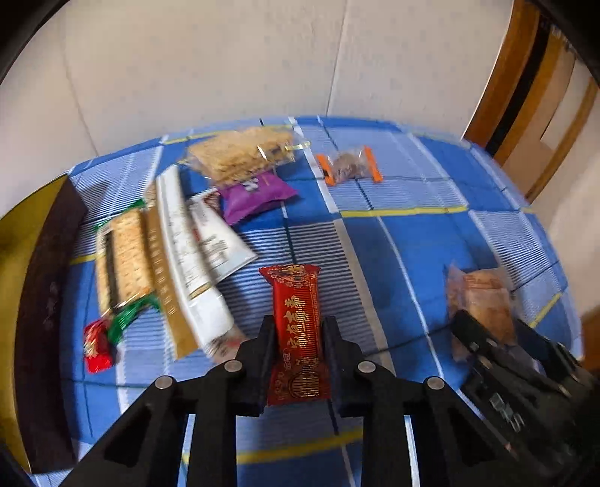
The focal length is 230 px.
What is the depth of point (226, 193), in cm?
15.7
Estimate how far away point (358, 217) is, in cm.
18.4
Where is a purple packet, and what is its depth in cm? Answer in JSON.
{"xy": [261, 193], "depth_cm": 15.5}
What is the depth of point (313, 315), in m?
0.112
